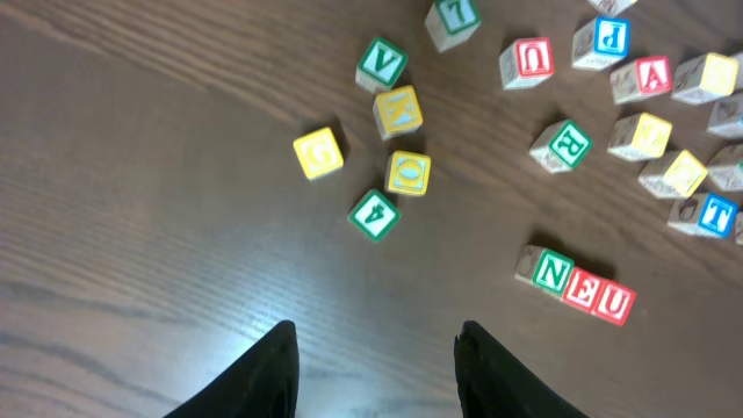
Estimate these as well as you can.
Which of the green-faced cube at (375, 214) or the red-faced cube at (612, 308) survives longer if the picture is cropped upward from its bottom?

the green-faced cube

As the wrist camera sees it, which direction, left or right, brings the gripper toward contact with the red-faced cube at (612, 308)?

right

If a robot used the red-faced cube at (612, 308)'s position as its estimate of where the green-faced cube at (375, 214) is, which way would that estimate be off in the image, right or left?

right

